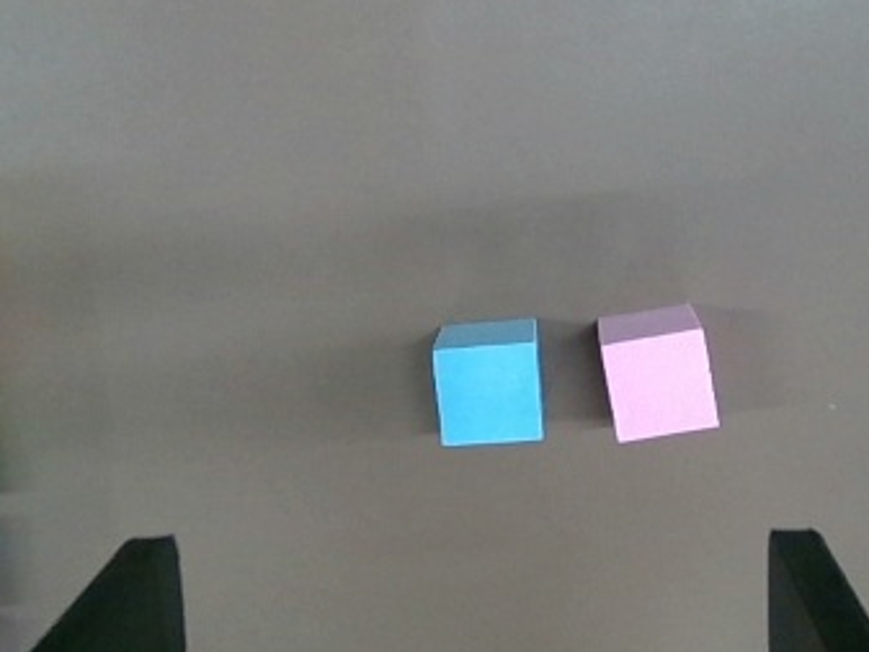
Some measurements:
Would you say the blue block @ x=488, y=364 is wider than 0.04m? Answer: yes
